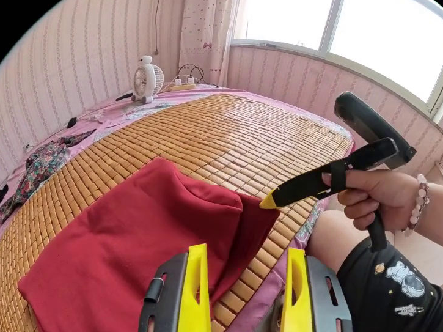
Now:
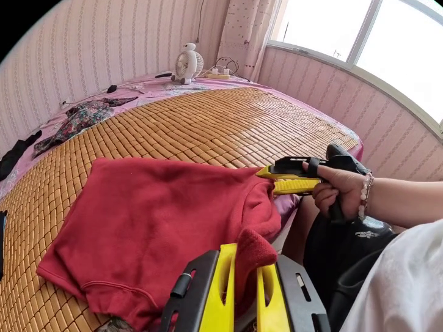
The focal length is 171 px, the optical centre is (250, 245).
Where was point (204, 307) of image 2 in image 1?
moved
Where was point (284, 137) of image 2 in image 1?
[272, 155]
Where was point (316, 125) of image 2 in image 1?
[303, 128]
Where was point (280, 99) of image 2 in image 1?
[256, 103]
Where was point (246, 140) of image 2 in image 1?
[225, 170]
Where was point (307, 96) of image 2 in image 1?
[282, 93]
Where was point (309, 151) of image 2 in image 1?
[304, 168]
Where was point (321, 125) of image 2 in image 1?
[308, 126]
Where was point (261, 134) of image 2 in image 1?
[242, 157]
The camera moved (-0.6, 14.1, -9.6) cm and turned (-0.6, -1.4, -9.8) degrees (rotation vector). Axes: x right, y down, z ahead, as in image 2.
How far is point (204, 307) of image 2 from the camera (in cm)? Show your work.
Same point in image 1: it moved, so can't triangulate
Estimated depth ~ 7.5 cm
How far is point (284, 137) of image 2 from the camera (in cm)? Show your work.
Same point in image 1: (272, 155)
Lens distortion: too large to triangulate
Estimated depth ~ 55.2 cm
